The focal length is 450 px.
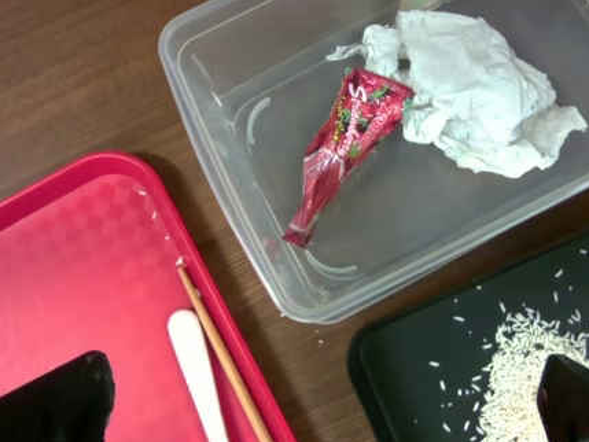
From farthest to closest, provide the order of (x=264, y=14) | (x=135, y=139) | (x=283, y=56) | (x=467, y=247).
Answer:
1. (x=135, y=139)
2. (x=283, y=56)
3. (x=264, y=14)
4. (x=467, y=247)

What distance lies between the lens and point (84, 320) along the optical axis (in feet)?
1.09

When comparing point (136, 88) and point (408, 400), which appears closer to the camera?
point (408, 400)

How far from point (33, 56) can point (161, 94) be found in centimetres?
11.6

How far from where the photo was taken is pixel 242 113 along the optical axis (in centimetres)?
34.1

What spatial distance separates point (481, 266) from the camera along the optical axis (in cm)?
30.8

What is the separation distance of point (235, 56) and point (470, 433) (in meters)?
0.29

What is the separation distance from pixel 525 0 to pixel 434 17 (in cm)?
11.4

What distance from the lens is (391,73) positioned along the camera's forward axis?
31.1cm

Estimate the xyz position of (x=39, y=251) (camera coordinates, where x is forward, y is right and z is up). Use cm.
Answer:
(34.4, -18.9, -2.3)

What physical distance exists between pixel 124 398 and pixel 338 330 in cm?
15.7

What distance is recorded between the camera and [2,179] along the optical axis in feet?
1.19

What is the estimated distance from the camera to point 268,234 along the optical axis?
1.064 ft

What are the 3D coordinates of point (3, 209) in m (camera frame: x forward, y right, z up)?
(0.340, -0.212, 0.009)

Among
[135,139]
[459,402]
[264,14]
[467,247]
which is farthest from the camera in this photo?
[135,139]

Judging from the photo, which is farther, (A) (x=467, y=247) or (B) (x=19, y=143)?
(B) (x=19, y=143)

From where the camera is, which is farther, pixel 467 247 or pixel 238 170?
pixel 238 170

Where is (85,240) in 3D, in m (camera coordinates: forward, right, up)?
(0.342, -0.154, -0.015)

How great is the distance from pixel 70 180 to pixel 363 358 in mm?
251

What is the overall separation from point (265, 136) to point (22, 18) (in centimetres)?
23.7

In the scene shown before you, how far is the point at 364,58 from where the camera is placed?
33.3 cm

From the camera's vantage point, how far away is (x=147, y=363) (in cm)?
32.2

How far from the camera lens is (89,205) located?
1.134ft
